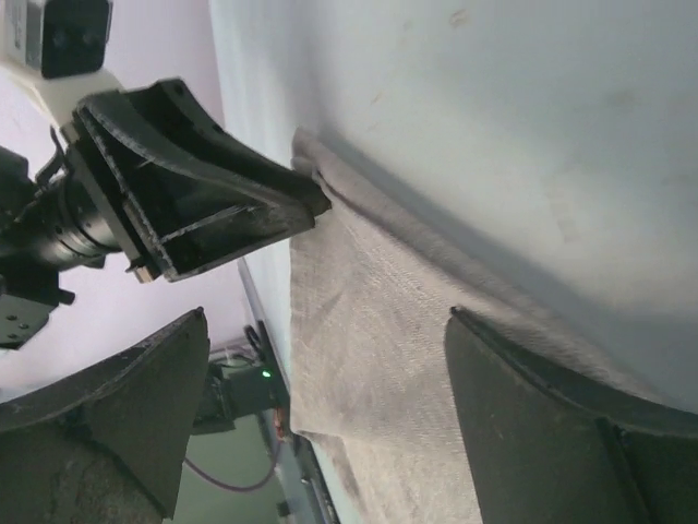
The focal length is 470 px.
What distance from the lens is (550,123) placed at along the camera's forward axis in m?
0.102

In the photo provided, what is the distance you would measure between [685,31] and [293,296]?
251 mm

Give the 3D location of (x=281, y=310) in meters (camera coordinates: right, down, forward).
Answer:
(-0.073, 0.053, 0.510)

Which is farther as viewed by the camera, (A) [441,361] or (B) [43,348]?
(B) [43,348]

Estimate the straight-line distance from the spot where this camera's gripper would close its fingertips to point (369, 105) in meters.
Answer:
0.089

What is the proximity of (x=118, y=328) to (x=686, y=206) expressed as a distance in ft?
3.146

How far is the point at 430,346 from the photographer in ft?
0.576

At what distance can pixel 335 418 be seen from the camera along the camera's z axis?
0.304 metres

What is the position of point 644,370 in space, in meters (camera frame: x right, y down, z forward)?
(0.057, 0.021, 0.093)

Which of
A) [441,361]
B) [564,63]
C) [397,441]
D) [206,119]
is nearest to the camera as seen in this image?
[564,63]

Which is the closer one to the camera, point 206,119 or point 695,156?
point 695,156

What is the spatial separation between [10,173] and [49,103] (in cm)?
5.6

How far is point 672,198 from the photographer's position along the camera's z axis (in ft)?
0.263

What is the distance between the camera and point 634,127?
84 mm

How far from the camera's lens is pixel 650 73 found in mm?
79

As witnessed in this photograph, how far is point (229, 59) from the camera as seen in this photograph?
49.5 cm

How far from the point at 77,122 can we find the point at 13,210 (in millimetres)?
74

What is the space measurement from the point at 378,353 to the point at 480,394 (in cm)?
11.3

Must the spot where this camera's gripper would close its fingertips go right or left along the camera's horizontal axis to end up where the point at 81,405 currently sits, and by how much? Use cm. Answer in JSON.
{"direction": "left", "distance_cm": 3.6}

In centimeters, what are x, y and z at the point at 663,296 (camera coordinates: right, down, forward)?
(5.6, 0.6, 8.5)

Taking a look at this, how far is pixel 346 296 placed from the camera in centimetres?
25.1

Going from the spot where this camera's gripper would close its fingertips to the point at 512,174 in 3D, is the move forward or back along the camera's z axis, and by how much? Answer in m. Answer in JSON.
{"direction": "back", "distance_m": 0.033}

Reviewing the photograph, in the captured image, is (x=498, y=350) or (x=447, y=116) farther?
(x=447, y=116)

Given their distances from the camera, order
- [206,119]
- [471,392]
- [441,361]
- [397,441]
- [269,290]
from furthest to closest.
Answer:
1. [269,290]
2. [206,119]
3. [397,441]
4. [441,361]
5. [471,392]

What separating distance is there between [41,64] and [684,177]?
0.848ft

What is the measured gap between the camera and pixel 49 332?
835mm

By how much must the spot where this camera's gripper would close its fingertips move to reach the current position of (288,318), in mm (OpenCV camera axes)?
(-57, 42, 341)
